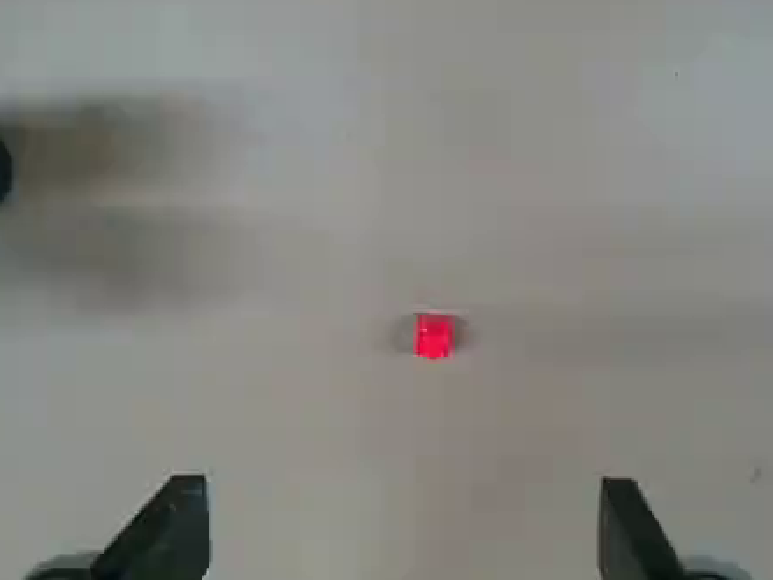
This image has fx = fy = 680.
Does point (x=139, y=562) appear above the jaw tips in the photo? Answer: no
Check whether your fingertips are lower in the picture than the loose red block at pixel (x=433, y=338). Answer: yes
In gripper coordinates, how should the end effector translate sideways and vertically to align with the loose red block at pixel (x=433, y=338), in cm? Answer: 0.9 centimeters left, then 6.6 centimeters down
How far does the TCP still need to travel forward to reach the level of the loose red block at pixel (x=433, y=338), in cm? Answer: 43.3 centimeters
